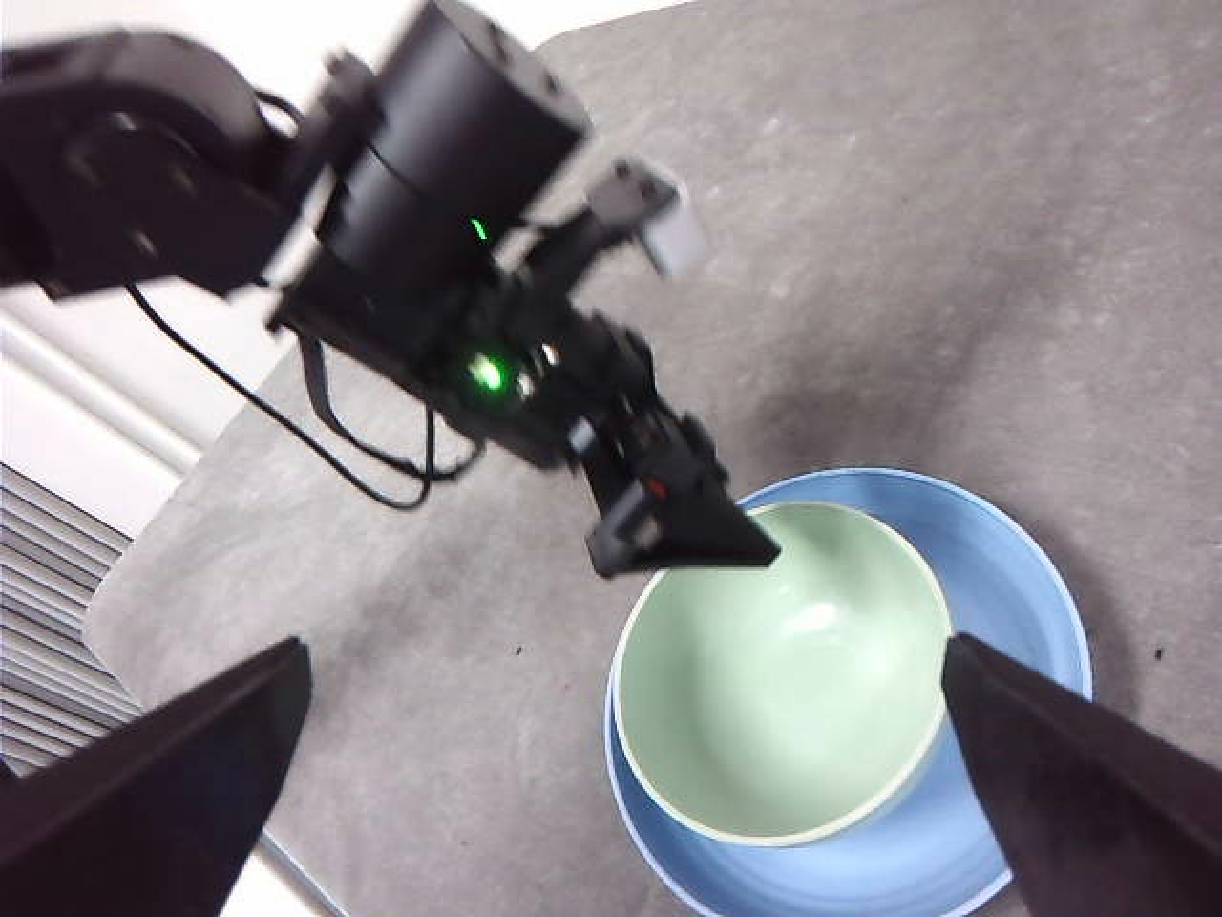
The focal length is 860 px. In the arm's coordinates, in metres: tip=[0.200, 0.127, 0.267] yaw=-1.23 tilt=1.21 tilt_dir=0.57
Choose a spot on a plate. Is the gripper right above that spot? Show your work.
Plate: pixel (1022, 612)
Where the gripper would land: below the picture
Offset right in the picture ≈ 0.042 m
Offset up in the picture ≈ 0.130 m
Picture right, in the arm's axes = (cos(yaw), sin(yaw)) = (cos(-1.23), sin(-1.23)) = (0.334, -0.942)
Picture up, in the arm's axes = (-sin(yaw), cos(yaw)) = (0.942, 0.334)
Move = offset right × picture right + offset up × picture up = 0.042 × (0.334, -0.942) + 0.130 × (0.942, 0.334) = (0.136, 0.004) m
New position = tip + move = (0.200, 0.127) + (0.136, 0.004) = (0.336, 0.131) m
Length of the move = √(0.136² + 0.004²) = 0.136 m
Lined up (within 0.02 m)? 0.136 ≥ 0.02, so no
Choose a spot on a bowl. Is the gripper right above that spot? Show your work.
Bowl: pixel (783, 690)
Where the gripper would land: below the picture
Offset right in the picture ≈ -0.059 m
Offset up in the picture ≈ 0.122 m
Picture right, in the arm's axes = (cos(yaw), sin(yaw)) = (cos(-1.23), sin(-1.23)) = (0.334, -0.942)
Picture up, in the arm's axes = (-sin(yaw), cos(yaw)) = (0.942, 0.334)
Move = offset right × picture right + offset up × picture up = -0.059 × (0.334, -0.942) + 0.122 × (0.942, 0.334) = (0.095, 0.096) m
New position = tip + move = (0.200, 0.127) + (0.095, 0.096) = (0.295, 0.223) m
Length of the move = √(0.095² + 0.096²) = 0.135 m
Lined up (within 0.02 m)? 0.135 ≥ 0.02, so no
